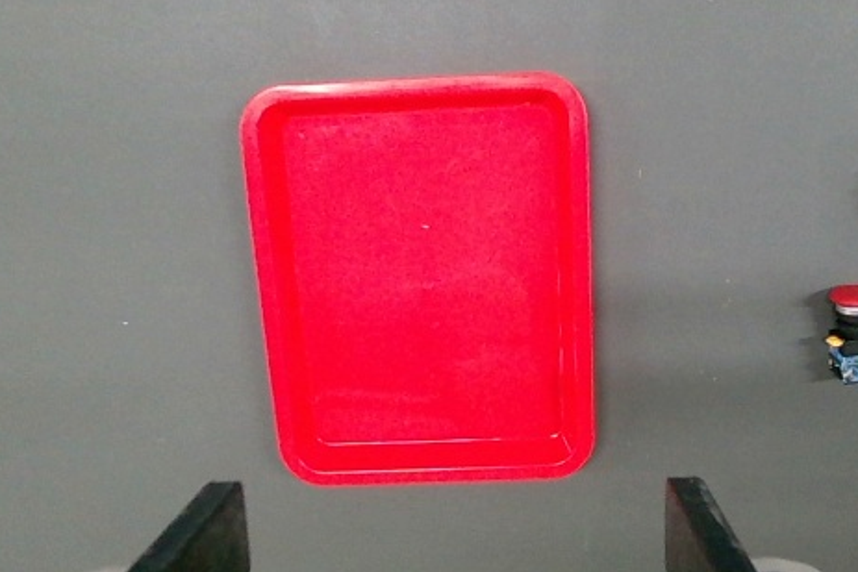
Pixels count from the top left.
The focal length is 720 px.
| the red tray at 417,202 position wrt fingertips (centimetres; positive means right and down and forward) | (-6.1, -6.8, +42.9) |
